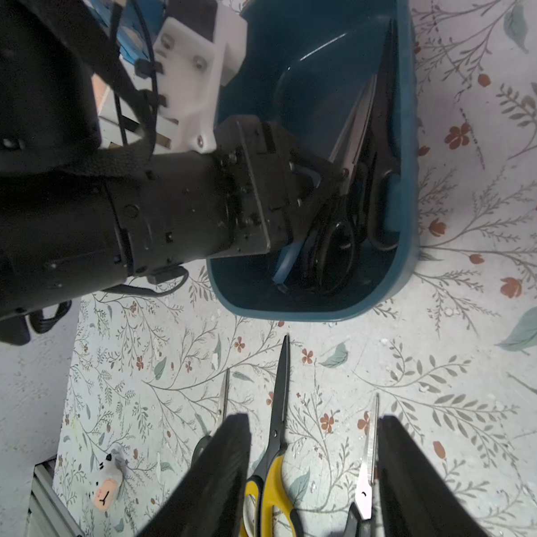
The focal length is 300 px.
**What's the planar correction from the current tool axis to the scissors at (x=264, y=485)? In inches, please.**
2 inches to the left and 7 inches down

**Tell me how much farther the gripper must advance to line up with the scissors at (x=264, y=485). In inches, please.**
about 3 inches

